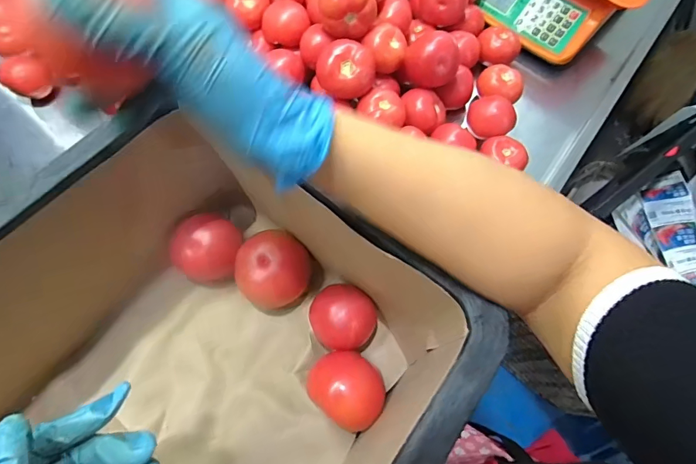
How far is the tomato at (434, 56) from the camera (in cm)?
60.1
